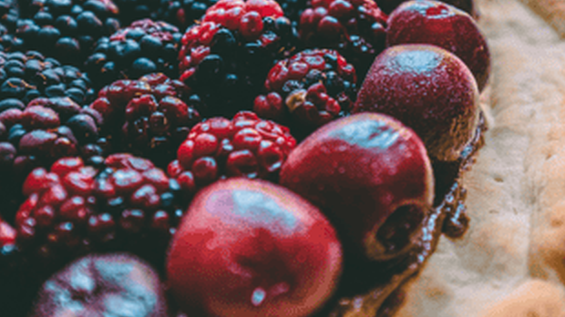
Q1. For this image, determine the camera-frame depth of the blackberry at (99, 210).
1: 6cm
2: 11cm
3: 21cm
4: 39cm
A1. 2: 11cm

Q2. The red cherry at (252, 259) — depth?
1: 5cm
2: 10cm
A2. 2: 10cm

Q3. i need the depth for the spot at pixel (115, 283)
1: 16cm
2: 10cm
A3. 2: 10cm

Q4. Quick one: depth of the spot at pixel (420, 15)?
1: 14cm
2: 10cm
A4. 1: 14cm

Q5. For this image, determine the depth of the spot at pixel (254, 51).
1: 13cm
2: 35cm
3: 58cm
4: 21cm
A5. 1: 13cm

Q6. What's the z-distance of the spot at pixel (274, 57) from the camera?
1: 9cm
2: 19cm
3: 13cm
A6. 3: 13cm

